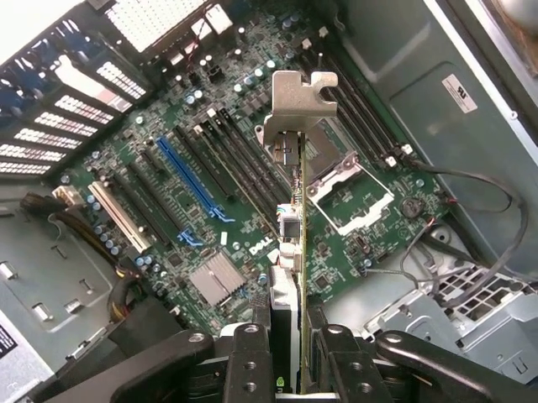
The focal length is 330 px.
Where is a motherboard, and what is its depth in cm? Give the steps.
Position in the image: (181, 189)
Edges: (139, 269), (374, 92)
Apparent size = √((374 − 139)² + (269 − 92)²) = 294 px
Real size ≈ 30.6 cm
Distance from the camera = focal length × real size ÷ apparent size = 330 × 30.6 ÷ 294 = 34.3 cm
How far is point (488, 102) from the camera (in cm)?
21.8
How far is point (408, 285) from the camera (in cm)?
36.9
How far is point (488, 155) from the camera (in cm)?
25.2
